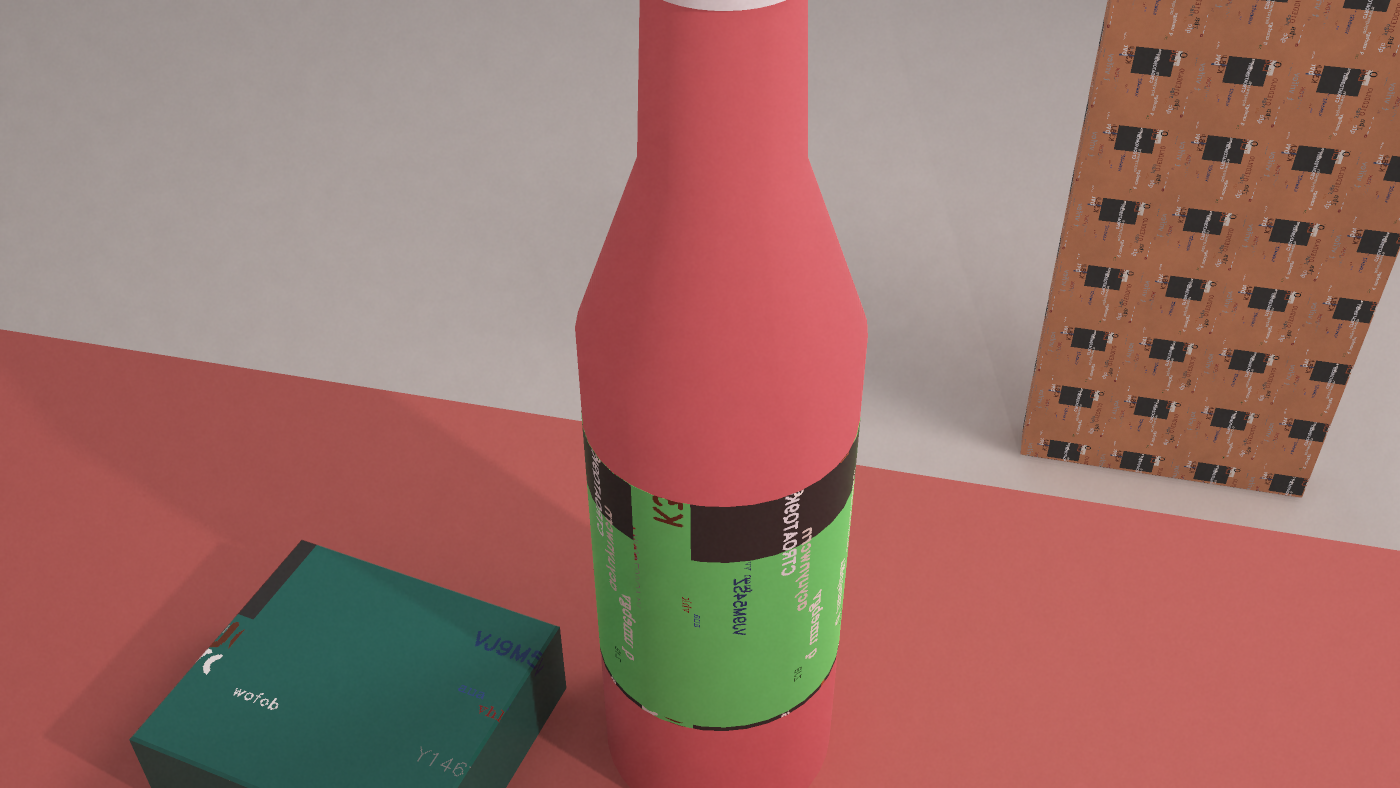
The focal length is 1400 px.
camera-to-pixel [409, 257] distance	203.2 cm
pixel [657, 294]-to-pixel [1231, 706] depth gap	12.3 cm
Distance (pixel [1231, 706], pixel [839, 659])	10.7 cm
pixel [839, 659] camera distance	39.6 cm
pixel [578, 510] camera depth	44.0 cm
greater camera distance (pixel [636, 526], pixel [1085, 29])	pixel [1085, 29]
